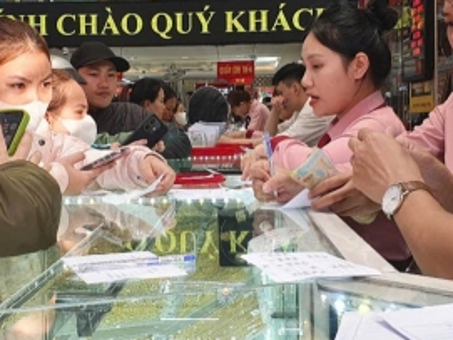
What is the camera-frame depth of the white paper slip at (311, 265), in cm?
123.0
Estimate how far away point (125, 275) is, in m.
1.24
